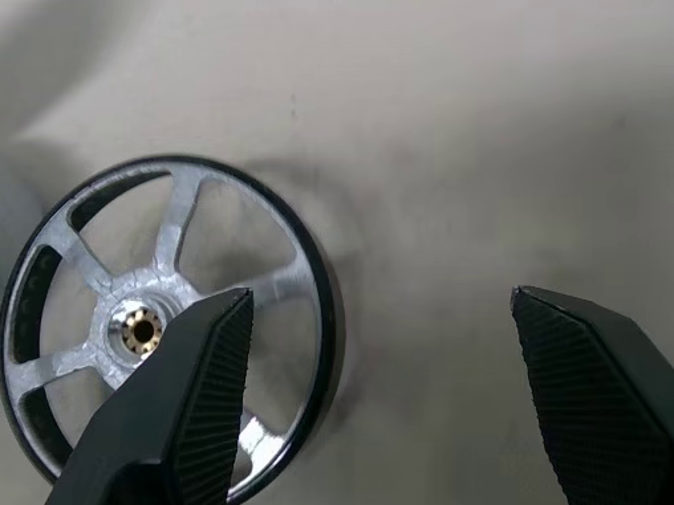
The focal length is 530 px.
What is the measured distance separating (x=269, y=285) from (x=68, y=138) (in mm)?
122

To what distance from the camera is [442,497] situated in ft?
0.33

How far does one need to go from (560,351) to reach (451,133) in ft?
0.26

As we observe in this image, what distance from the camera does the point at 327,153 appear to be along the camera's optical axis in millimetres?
157

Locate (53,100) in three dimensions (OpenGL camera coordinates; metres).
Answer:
(-0.116, 0.062, -0.209)

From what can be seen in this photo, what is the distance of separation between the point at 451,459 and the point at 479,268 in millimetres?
46

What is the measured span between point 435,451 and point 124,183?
9.5cm

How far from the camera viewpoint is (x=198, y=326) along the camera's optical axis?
0.260 ft

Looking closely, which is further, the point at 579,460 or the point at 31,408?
the point at 31,408

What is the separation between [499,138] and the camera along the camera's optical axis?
143 millimetres

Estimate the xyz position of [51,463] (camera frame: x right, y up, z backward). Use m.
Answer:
(-0.063, -0.047, -0.114)

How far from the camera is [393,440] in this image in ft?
0.37

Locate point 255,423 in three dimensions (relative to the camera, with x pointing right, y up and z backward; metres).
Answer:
(-0.016, -0.034, -0.105)

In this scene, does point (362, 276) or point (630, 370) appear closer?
point (630, 370)

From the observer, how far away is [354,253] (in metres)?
0.14

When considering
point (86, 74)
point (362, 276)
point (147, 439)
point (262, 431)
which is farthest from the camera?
point (86, 74)

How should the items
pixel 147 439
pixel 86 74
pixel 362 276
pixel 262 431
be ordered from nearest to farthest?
pixel 147 439
pixel 262 431
pixel 362 276
pixel 86 74

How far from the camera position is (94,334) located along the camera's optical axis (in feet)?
0.38

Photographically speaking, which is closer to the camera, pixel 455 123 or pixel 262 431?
pixel 262 431

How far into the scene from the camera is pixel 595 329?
77 millimetres

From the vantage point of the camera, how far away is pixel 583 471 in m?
0.08

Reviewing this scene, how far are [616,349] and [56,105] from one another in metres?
0.21

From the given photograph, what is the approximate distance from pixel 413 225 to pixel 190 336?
0.255 feet
